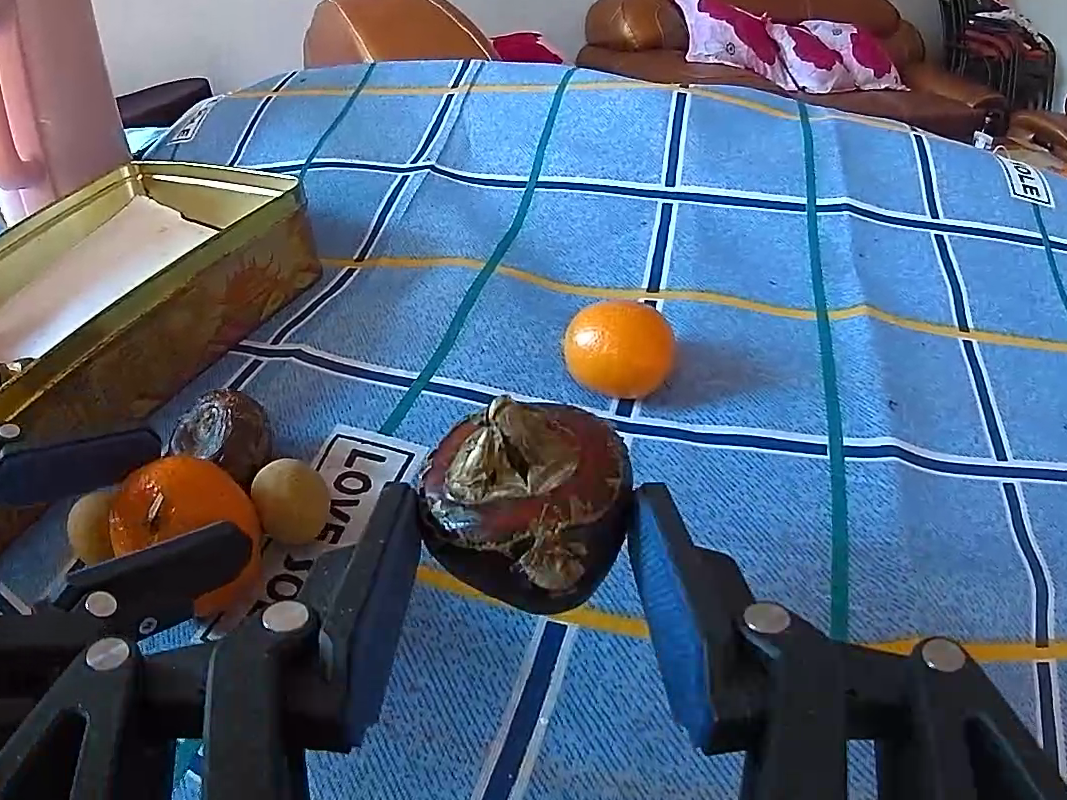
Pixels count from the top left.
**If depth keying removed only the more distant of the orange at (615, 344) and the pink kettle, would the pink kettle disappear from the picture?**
yes

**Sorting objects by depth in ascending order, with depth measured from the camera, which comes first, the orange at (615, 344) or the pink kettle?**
the orange

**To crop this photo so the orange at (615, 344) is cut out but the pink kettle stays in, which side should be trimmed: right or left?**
right

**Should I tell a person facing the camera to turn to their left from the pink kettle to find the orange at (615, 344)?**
yes

